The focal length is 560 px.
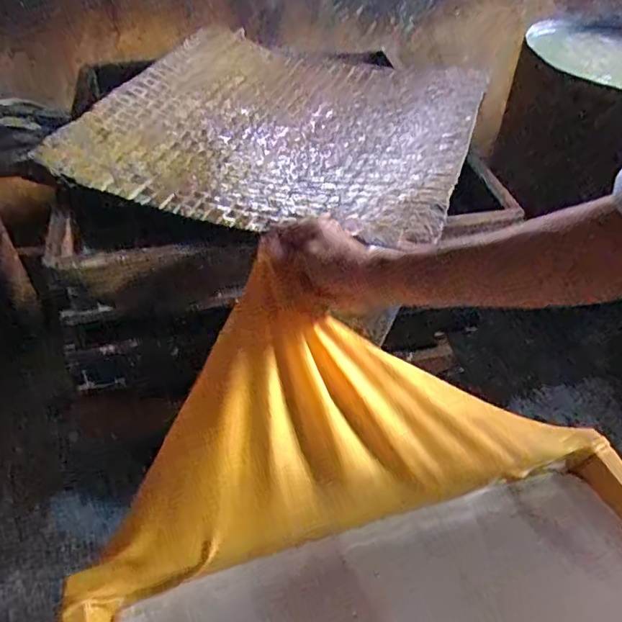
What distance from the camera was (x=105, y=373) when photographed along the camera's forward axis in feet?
2.301

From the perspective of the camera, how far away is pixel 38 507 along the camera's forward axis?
3.843 ft

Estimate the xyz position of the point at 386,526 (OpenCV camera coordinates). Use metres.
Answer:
(0.078, 0.224, 0.579)

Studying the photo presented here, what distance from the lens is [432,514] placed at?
59.1 centimetres

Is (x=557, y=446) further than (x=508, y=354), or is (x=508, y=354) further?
(x=508, y=354)

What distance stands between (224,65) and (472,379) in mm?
996

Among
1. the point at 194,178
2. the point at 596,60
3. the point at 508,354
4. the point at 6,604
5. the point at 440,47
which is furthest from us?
the point at 440,47

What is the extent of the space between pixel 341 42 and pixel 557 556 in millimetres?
1643

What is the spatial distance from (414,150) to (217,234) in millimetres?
278

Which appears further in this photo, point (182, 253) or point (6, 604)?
point (6, 604)

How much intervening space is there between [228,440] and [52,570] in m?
0.866

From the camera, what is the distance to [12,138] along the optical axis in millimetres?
1238

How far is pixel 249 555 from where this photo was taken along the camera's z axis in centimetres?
52.5

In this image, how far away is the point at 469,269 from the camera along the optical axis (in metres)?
0.490

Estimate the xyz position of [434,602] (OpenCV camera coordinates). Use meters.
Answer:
(0.120, 0.284, 0.542)

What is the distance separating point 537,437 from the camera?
23.98 inches

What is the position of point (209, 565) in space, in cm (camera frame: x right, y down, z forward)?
(-9.4, 23.4, 51.3)

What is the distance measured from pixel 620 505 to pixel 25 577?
109.2cm

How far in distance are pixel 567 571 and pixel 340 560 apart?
0.224m

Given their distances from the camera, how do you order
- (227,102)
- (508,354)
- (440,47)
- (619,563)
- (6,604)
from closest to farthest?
(619,563), (227,102), (6,604), (508,354), (440,47)

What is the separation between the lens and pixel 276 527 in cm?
52.3

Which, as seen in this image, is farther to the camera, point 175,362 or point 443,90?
point 443,90

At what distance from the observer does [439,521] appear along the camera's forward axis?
587 mm
